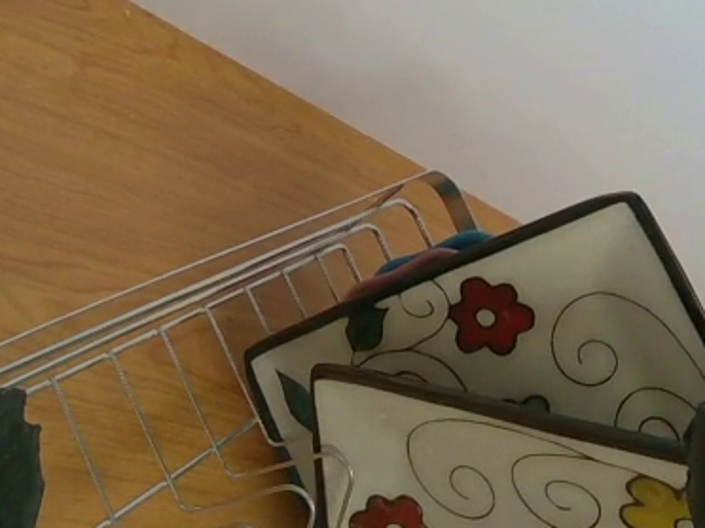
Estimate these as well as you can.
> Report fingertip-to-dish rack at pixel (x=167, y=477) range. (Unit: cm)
Roughly 30.0 centimeters.
